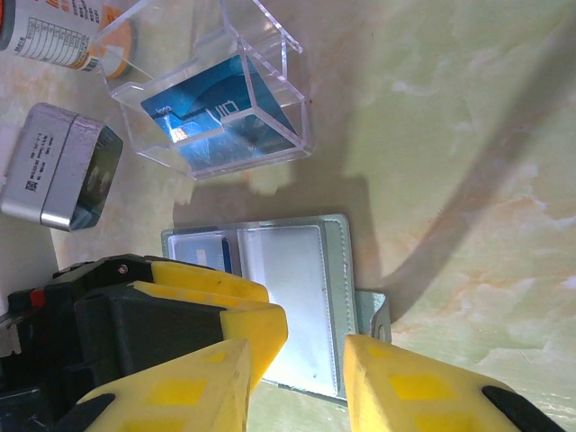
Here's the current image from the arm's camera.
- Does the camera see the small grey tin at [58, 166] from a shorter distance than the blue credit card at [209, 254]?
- yes
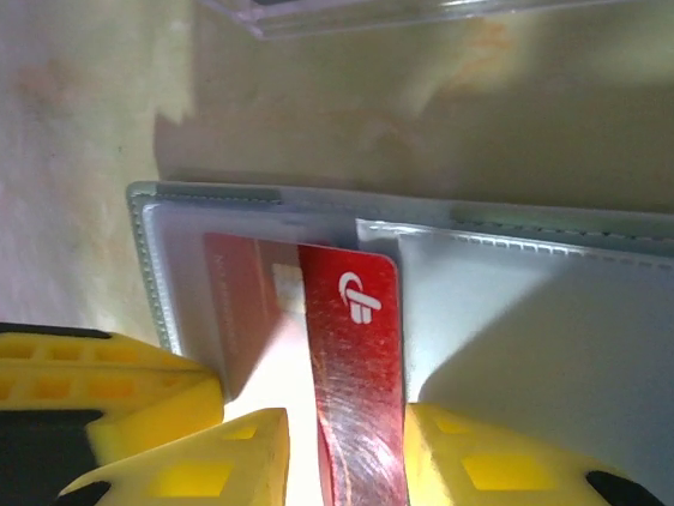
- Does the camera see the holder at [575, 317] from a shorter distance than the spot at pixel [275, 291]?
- yes
